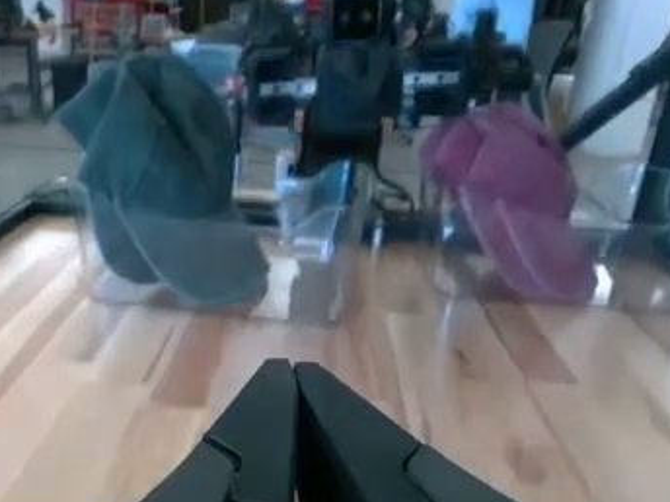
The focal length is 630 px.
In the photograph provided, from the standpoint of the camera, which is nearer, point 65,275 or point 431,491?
point 431,491

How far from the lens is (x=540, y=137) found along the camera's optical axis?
56.5 cm

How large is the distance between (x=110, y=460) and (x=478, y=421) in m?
0.23

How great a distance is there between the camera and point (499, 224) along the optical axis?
0.56 metres

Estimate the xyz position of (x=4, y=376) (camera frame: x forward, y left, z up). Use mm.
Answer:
(389, 219, -83)

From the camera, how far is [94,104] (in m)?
0.50

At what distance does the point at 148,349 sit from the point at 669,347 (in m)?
0.41

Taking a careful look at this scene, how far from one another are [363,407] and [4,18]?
4.36 metres

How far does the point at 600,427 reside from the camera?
16.53 inches

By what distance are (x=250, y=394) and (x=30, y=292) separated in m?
0.48

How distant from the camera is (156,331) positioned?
46.5 cm

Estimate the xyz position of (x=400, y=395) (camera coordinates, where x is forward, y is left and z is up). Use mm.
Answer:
(425, -42, -97)

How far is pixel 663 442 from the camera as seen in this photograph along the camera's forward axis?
41.2 centimetres

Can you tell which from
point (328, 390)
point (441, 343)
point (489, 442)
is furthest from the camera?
point (441, 343)

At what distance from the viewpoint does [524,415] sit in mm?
421

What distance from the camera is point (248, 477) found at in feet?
0.21

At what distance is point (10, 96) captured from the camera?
12.710 feet

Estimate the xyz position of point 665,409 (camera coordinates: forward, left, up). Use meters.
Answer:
(0.447, -0.218, -0.107)

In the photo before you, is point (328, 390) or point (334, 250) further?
point (334, 250)

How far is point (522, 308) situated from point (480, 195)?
0.361 ft

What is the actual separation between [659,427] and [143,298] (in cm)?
38.5

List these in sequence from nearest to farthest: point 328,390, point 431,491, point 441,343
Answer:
point 431,491 < point 328,390 < point 441,343
